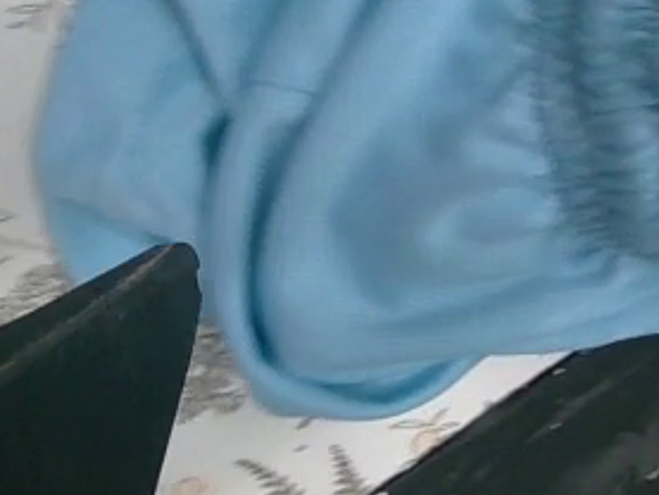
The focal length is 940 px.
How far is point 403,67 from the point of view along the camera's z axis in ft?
0.618

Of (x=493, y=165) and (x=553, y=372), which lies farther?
(x=553, y=372)

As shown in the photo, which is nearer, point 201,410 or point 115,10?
point 115,10

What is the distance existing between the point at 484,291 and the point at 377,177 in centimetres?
3.5

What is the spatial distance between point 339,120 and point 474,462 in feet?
0.510

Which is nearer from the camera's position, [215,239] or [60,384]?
[60,384]

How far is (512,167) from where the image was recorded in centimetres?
18.8

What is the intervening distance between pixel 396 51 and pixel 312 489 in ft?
0.498

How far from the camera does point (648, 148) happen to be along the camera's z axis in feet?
0.543

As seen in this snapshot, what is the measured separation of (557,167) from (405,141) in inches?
1.26

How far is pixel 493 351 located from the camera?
0.219 metres

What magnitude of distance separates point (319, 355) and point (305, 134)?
0.052m

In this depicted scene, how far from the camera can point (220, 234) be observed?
0.213 meters

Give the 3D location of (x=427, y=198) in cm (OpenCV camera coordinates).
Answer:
(2.1, -1.0, 19.6)

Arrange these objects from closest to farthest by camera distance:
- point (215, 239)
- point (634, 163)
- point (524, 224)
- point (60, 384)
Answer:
point (60, 384)
point (634, 163)
point (524, 224)
point (215, 239)

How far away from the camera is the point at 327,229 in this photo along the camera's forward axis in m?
0.206

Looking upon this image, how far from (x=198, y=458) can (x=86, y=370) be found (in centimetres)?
16.5

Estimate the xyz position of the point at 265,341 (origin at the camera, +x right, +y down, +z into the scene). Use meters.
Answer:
(-0.014, 0.021, 0.221)

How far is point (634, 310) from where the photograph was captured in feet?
0.672

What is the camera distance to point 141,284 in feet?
0.431

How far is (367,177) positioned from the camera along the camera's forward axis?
0.652 ft

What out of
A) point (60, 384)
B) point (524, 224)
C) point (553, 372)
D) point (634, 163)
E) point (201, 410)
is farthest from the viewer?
point (553, 372)

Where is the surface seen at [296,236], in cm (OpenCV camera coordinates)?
(-0.7, -0.3, 20.7)
